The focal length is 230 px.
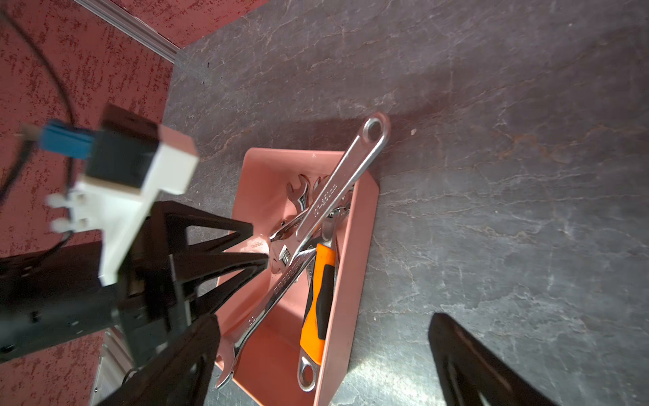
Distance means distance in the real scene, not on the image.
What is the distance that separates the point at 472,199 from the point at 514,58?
0.450 ft

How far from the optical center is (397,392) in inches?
9.14

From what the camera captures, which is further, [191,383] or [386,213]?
[386,213]

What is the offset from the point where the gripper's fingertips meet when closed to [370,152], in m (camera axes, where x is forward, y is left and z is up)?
(0.083, -0.038, 0.085)

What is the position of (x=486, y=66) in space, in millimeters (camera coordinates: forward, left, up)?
(238, -174, 130)

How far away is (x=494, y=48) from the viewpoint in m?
0.24

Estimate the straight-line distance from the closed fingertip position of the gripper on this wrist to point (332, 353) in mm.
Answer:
135

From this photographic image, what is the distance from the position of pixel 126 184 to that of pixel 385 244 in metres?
0.23

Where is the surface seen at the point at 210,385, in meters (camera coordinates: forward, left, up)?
(0.373, 0.181, -0.284)

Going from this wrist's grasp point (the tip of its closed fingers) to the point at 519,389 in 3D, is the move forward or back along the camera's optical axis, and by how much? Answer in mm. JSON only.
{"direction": "back", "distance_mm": 35}

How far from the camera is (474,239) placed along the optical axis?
0.22 metres

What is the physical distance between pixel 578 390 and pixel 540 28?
0.957 feet

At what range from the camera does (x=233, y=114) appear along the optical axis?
460mm

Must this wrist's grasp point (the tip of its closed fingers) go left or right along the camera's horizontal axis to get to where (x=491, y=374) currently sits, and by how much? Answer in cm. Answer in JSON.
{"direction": "right", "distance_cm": 4.9}

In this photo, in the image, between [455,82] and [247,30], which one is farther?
[247,30]

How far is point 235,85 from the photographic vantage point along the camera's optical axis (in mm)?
473

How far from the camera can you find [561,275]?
0.19 metres

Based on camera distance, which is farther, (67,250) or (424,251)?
(424,251)

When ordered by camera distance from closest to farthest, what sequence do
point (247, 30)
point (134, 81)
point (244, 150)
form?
point (244, 150) → point (247, 30) → point (134, 81)

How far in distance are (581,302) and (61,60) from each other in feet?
3.01

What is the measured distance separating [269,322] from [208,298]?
165 millimetres

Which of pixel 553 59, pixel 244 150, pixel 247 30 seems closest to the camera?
pixel 553 59

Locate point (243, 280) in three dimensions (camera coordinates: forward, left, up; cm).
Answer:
(20.4, 6.9, -6.8)

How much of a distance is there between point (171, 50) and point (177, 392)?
82.7 cm

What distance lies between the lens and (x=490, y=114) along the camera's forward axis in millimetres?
229

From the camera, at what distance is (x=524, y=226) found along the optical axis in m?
0.20

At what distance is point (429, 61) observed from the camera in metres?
0.27
